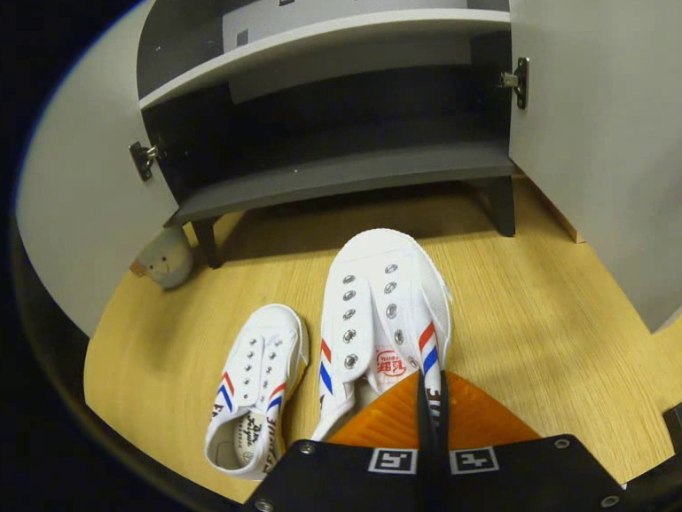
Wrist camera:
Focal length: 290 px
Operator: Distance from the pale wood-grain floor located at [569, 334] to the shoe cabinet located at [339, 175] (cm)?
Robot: About 34.0 cm apart.
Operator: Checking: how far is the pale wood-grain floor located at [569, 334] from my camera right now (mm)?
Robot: About 209 mm from the camera.
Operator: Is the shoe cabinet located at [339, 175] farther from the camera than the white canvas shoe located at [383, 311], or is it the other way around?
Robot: Looks like the shoe cabinet.
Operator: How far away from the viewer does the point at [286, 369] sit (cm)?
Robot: Looks like 25.4 cm.
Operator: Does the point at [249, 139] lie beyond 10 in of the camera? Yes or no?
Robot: yes
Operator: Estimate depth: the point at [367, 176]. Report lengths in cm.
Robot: 32.1 cm or so.
